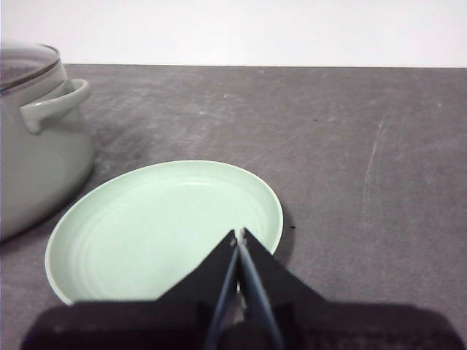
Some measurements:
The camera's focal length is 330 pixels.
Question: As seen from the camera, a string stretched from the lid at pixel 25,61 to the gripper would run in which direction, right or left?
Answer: Right.

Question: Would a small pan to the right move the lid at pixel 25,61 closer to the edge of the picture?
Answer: Yes.

